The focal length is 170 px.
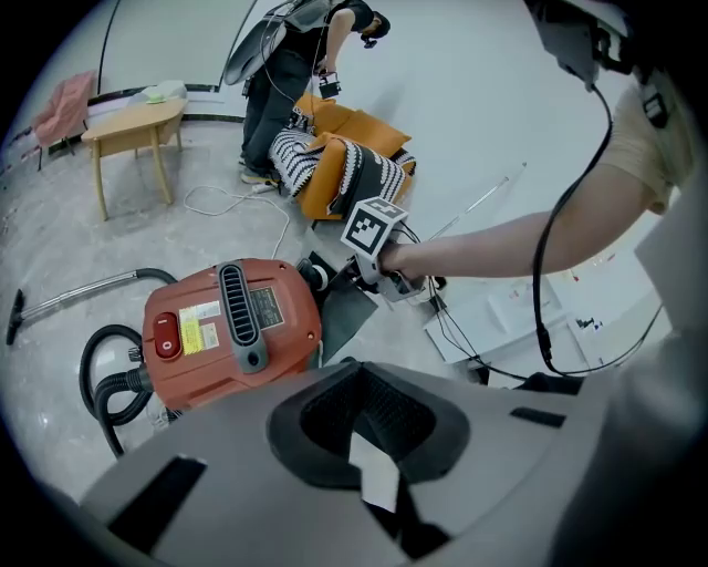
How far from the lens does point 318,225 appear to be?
1071mm

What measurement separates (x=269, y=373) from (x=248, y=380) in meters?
0.026

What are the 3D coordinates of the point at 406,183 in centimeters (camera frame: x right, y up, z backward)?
(31.9, 65.6, -98.9)

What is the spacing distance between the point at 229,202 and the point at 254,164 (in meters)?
0.334

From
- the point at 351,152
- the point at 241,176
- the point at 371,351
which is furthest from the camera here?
the point at 241,176

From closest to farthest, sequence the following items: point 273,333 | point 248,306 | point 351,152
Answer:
point 248,306
point 273,333
point 351,152

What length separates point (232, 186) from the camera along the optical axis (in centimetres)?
86.8

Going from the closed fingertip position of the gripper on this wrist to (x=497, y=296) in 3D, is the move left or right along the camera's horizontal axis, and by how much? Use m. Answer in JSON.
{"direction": "right", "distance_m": 0.690}

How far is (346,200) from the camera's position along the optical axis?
0.776 metres

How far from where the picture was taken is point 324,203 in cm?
77.2

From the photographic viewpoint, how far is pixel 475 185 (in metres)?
0.819

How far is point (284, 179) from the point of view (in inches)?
31.21

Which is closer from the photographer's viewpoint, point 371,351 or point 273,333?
point 273,333

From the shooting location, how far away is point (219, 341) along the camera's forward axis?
0.527ft

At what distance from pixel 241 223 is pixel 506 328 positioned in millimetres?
1474

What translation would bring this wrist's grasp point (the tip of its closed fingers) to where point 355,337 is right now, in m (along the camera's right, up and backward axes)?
(-0.019, -0.203, -0.659)

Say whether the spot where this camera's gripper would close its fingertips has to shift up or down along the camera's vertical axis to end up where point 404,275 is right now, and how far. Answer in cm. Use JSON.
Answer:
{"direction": "up", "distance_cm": 6.6}

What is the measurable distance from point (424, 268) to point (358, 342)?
0.608 meters

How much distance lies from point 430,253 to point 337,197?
64.8cm

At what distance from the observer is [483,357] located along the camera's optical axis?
38.64 inches

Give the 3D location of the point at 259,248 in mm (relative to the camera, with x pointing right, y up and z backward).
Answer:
(-485, 169, -751)

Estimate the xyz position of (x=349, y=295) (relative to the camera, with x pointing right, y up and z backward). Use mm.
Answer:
(-18, -25, -337)

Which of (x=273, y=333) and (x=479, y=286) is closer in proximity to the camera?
(x=273, y=333)

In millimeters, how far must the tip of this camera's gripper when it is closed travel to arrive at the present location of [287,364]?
134

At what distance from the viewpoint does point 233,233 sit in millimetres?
716

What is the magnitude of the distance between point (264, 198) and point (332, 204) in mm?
534

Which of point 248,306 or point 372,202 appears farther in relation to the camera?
point 372,202
